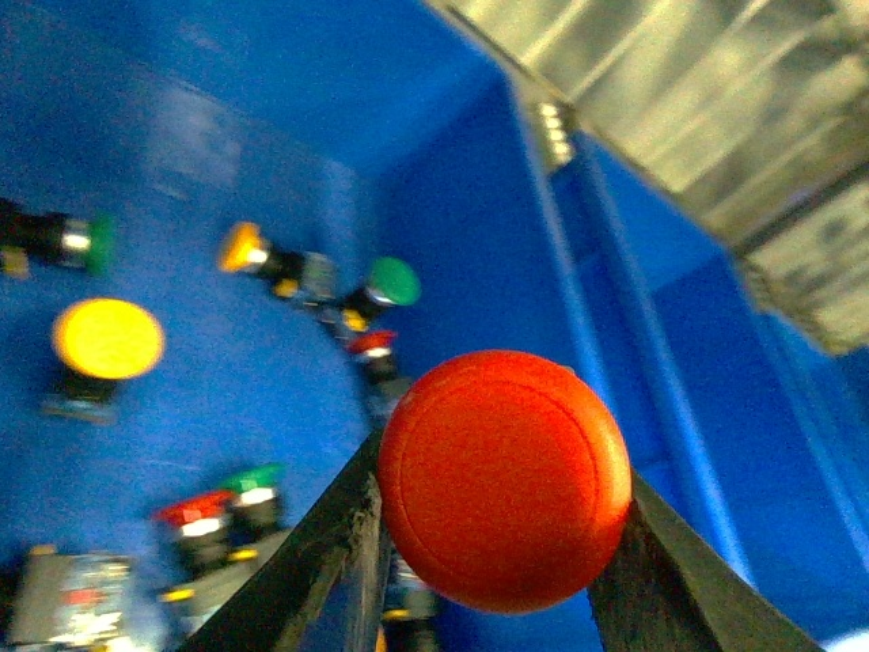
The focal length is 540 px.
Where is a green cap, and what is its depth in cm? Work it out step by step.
Location: (264, 476)
Endpoints: (222, 487), (280, 473)
Apparent span = √((280 − 222)² + (487 − 473)²) = 60 px
Actual span ≈ 3.1 cm
Distance = focal length × actual span / apparent span = 540 × 3.1 / 60 = 27.9 cm
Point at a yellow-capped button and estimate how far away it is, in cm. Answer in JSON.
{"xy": [106, 338], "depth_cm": 23.1}
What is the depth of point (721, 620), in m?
0.06
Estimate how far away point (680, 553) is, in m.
0.07
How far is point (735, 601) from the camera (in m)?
0.06
